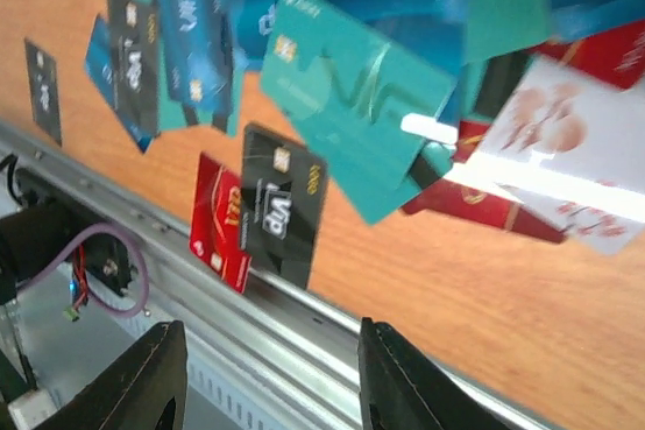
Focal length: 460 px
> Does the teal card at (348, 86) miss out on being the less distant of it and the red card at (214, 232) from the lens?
No.
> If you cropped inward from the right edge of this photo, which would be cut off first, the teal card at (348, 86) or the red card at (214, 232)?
The teal card.
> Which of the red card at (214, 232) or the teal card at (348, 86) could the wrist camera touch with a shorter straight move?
The teal card.
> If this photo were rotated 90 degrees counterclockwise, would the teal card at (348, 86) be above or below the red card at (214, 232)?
Above.
